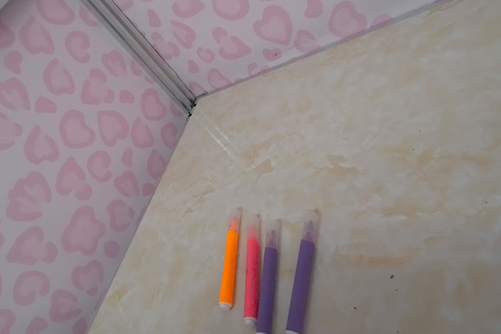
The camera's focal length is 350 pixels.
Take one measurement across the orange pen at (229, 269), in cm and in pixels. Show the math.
Actual size ≈ 13.4 cm
Edge pixels: (226, 309), (235, 209)
Size in pixels = √((235 − 226)² + (309 − 209)²) = 100 px
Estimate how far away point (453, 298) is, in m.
0.276
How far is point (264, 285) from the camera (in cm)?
38.8
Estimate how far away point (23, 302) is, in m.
0.604
